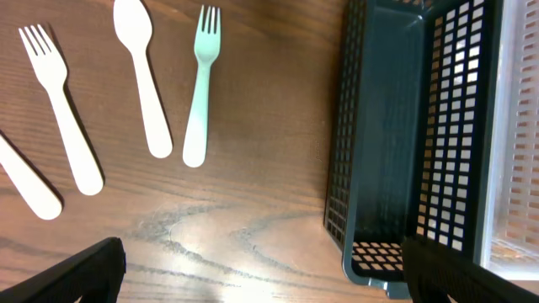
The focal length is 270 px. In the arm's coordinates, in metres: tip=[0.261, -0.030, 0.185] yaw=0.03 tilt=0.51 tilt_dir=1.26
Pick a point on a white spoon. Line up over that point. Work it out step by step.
White spoon: at (44, 202)
Spot straight below the gripper: (236, 186)
Error right in the picture ~ -0.182 m
Error up in the picture ~ -0.015 m
Picture right, in the arm's axes = (cos(yaw), sin(yaw)) = (cos(0.03), sin(0.03)) = (1.000, 0.030)
Picture up, in the arm's axes = (-sin(yaw), cos(yaw)) = (-0.030, 1.000)
Move = error right * picture right + error up * picture up = -0.182 * (1.000, 0.030) + (-0.015) * (-0.030, 1.000) = (-0.182, -0.020) m
Goal = tip + move = (0.261, -0.030) + (-0.182, -0.020) = (0.079, -0.050) m
Length of the move = sqrt((-0.182)**2 + (-0.020)**2) = 0.183 m
Lined up to begin with (within 0.02 m)? 0.183 >= 0.02, so no
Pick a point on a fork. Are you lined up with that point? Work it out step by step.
Fork: at (47, 62)
Spot straight below the gripper: (236, 186)
Error right in the picture ~ -0.179 m
Error up in the picture ~ 0.117 m
Picture right, in the arm's axes = (cos(yaw), sin(yaw)) = (cos(0.03), sin(0.03)) = (1.000, 0.030)
Picture up, in the arm's axes = (-sin(yaw), cos(yaw)) = (-0.030, 1.000)
Move = error right * picture right + error up * picture up = -0.179 * (1.000, 0.030) + 0.117 * (-0.030, 1.000) = (-0.183, 0.112) m
Goal = tip + move = (0.261, -0.030) + (-0.183, 0.112) = (0.078, 0.082) m
Length of the move = sqrt((-0.183)**2 + 0.112**2) = 0.215 m
Lined up (within 0.02 m)? 0.215 >= 0.02, so no
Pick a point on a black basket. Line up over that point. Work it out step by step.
Black basket: at (410, 143)
Spot straight below the gripper: (236, 186)
Error right in the picture ~ 0.201 m
Error up in the picture ~ 0.050 m
Picture right, in the arm's axes = (cos(yaw), sin(yaw)) = (cos(0.03), sin(0.03)) = (1.000, 0.030)
Picture up, in the arm's axes = (-sin(yaw), cos(yaw)) = (-0.030, 1.000)
Move = error right * picture right + error up * picture up = 0.201 * (1.000, 0.030) + 0.050 * (-0.030, 1.000) = (0.200, 0.056) m
Goal = tip + move = (0.261, -0.030) + (0.200, 0.056) = (0.461, 0.026) m
Length of the move = sqrt(0.200**2 + 0.056**2) = 0.208 m
Lined up to begin with (within 0.02 m)? 0.208 >= 0.02, so no
